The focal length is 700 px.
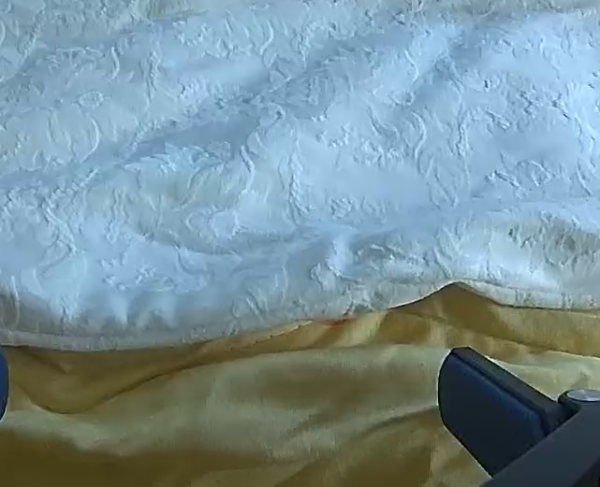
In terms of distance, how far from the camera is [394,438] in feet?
0.524

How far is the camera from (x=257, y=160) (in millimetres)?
218

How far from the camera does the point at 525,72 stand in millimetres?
252

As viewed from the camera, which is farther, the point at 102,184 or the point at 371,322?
the point at 102,184

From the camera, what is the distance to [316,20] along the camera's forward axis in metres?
0.271

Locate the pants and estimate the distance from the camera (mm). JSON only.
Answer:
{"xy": [285, 121], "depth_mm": 231}

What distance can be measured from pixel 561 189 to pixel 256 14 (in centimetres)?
13.9

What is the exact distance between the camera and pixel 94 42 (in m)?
0.258

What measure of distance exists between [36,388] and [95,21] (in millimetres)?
162

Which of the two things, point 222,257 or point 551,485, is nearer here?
point 551,485

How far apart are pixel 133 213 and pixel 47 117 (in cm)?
6.2

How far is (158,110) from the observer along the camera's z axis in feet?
0.770

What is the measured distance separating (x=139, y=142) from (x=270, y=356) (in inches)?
3.64

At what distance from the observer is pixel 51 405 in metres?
0.168

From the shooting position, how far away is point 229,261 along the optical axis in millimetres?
190

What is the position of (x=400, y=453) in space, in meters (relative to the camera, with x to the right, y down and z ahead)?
(0.024, 0.050, 0.158)

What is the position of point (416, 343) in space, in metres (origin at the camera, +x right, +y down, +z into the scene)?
(0.030, 0.026, 0.179)

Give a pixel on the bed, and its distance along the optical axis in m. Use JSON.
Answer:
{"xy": [202, 449], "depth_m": 0.158}

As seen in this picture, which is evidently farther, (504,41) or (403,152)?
(504,41)
